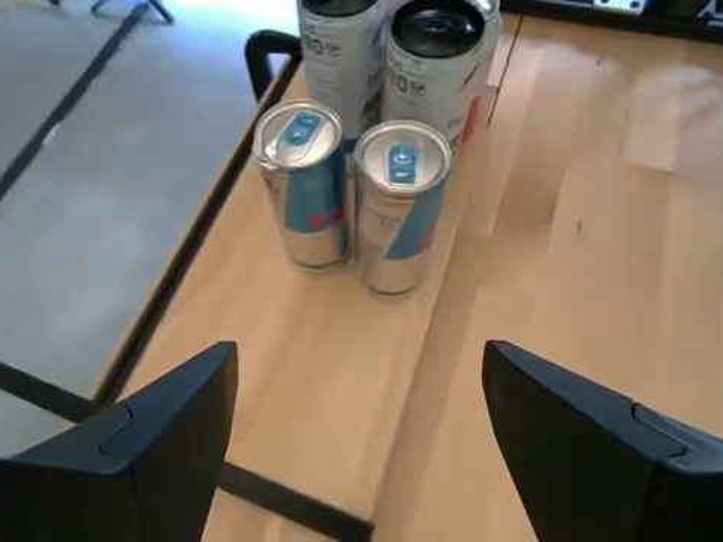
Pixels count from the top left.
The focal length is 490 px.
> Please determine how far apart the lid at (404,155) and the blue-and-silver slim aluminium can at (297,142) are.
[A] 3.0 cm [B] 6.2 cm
[B] 6.2 cm
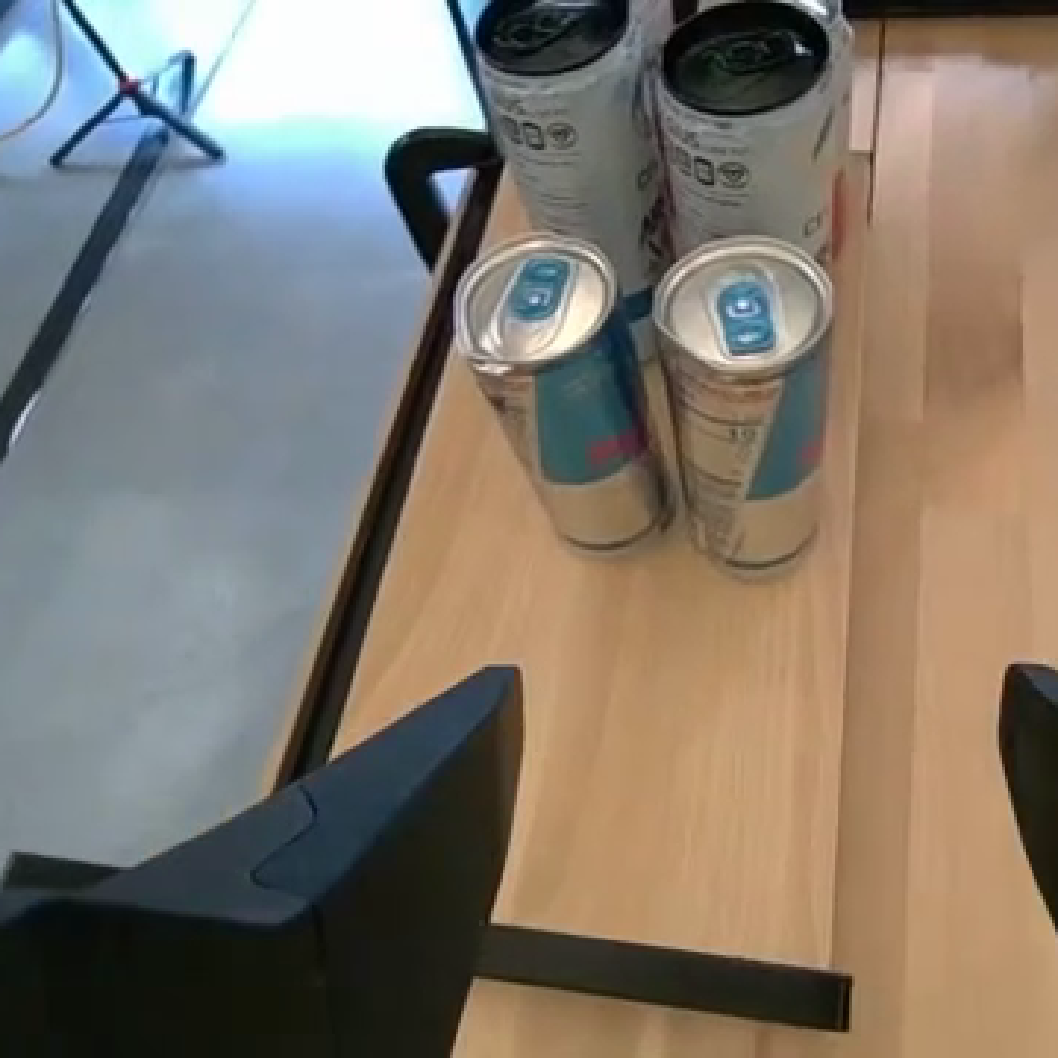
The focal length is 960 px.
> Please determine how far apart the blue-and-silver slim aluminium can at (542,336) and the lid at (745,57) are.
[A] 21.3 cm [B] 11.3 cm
[B] 11.3 cm
